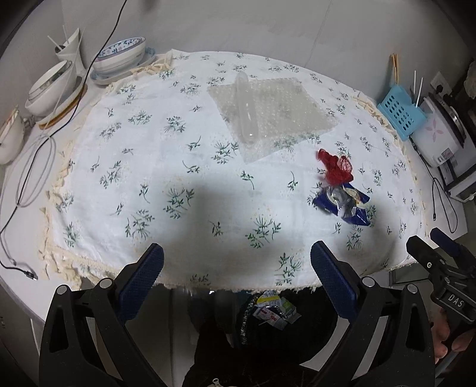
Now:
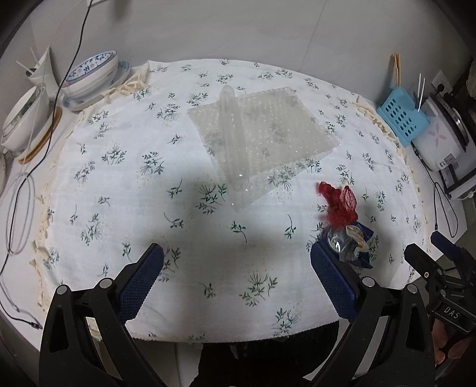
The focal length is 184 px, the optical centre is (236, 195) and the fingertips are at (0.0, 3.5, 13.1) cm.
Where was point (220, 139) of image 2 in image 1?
[235, 111]
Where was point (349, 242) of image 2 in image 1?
[346, 204]
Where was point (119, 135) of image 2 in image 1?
[146, 103]
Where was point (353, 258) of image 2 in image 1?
[351, 216]
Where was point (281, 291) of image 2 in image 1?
[284, 236]
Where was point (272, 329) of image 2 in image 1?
[275, 276]
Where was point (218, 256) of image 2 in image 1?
[228, 198]
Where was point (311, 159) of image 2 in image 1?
[311, 133]
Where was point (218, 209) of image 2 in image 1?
[230, 161]
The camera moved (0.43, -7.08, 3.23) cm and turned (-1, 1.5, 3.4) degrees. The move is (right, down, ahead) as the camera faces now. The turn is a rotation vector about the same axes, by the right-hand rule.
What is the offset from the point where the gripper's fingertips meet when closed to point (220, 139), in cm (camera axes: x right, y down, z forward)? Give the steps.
Match in image 1: (235, 111)
Lens distortion: too large to triangulate
Depth ≈ 26.9 cm
Right of the camera ≈ -2.4 cm
Down from the camera ≈ -8.6 cm
From the fingertips = (right, down, depth) - fingertips = (-2.4, -8.6, 26.9) - (0.0, 3.5, 13.1) = (-2.4, -12.1, 13.8) cm
If I closed now, would that point be between the fingertips? no
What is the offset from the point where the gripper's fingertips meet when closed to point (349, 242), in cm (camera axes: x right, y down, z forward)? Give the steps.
Match in image 1: (346, 204)
Lens distortion: too large to triangulate
Depth ≈ 22.0 cm
Right of the camera ≈ 16.2 cm
Down from the camera ≈ 6.6 cm
From the fingertips = (right, down, depth) - fingertips = (16.2, 6.6, 22.0) - (0.0, 3.5, 13.1) = (16.2, 3.1, 8.9) cm
If I closed now, would that point be between the fingertips? no
